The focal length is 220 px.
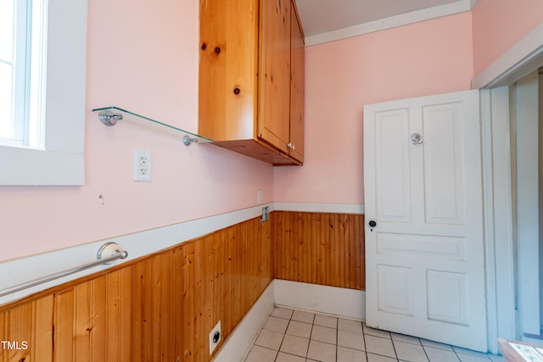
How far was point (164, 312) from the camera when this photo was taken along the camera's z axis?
918mm

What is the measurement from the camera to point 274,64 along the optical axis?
50.9 inches

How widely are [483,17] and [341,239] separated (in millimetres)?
2040

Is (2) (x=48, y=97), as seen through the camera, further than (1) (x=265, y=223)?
No

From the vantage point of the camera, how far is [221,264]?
1.33 meters

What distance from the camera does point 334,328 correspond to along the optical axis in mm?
1890

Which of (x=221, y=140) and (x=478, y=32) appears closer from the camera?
(x=221, y=140)

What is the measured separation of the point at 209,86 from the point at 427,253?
1.99m

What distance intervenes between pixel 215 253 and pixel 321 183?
1.29m

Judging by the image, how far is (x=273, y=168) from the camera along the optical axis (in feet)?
7.70

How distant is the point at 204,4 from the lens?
3.74 feet

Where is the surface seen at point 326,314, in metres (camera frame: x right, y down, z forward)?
(0.52, 1.27, 2.08)

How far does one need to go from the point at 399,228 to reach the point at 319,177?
808mm

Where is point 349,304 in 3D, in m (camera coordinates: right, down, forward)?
(0.72, 1.14, 2.03)

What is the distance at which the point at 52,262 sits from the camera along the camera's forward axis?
0.57 metres

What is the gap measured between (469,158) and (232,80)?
5.91 ft

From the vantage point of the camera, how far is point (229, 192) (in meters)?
1.44

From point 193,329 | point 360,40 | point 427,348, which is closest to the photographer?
point 193,329

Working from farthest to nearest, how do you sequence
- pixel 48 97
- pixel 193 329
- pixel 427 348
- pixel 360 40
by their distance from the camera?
pixel 360 40 > pixel 427 348 > pixel 193 329 > pixel 48 97

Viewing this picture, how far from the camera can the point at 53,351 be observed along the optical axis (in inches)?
22.9

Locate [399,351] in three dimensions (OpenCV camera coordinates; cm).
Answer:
(94, 125, 162)

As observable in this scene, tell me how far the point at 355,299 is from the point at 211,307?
1.41 m

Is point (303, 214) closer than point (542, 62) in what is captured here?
No
